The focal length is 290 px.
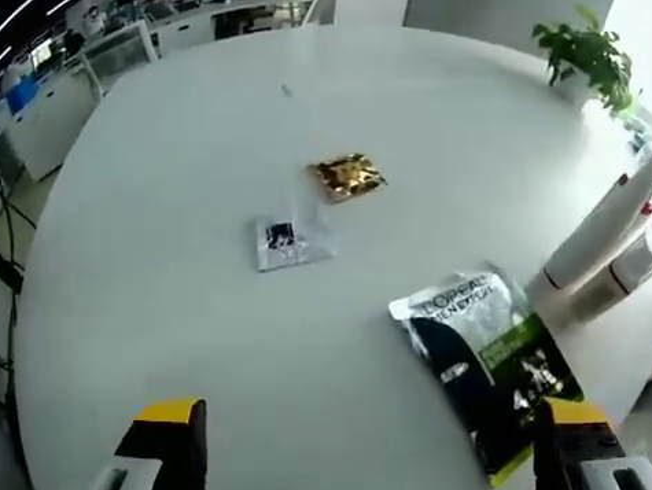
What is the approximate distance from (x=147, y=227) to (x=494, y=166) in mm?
412

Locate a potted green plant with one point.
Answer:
[592, 59]

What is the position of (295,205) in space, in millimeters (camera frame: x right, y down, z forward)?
(-29, -37, 271)

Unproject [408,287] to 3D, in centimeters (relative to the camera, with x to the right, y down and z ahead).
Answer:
(6.4, 3.3, 21.9)

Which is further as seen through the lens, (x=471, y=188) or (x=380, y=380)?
(x=471, y=188)

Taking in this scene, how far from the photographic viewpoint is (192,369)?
182 millimetres

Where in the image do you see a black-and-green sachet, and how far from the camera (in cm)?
(487, 356), 17.8 cm

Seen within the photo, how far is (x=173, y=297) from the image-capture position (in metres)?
0.217

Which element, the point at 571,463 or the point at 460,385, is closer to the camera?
the point at 571,463

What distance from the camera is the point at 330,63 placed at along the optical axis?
0.519 metres

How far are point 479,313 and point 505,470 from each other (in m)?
0.126

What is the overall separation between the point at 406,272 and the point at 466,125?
0.294 meters

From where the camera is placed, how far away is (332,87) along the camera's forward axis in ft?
1.436

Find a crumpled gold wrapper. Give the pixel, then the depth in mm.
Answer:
(346,177), 291 mm

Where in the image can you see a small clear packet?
(288, 240)

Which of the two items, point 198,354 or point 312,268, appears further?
point 312,268

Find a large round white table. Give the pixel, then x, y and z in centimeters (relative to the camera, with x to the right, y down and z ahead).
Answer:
[201,218], at (-12.3, -2.7, 26.6)

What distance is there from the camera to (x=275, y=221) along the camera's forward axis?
0.853 feet

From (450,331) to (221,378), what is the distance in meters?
0.169

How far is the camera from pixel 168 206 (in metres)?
0.278

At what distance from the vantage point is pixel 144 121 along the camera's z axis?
0.411 meters

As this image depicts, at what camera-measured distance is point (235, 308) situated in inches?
8.31
